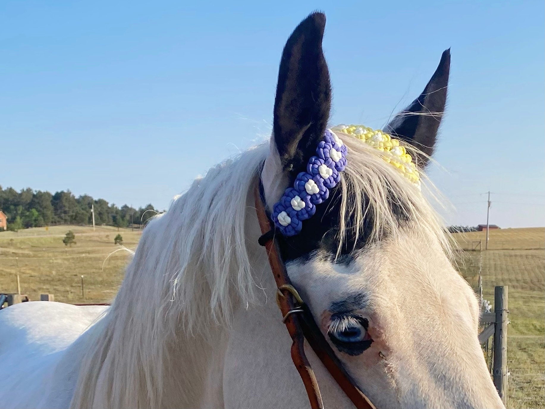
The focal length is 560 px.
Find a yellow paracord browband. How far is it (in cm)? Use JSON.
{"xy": [387, 148], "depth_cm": 75.1}
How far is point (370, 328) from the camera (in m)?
0.59
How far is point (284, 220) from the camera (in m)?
0.65
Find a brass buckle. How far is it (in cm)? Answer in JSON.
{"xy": [295, 295], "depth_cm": 62.3}
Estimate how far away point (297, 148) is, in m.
0.66
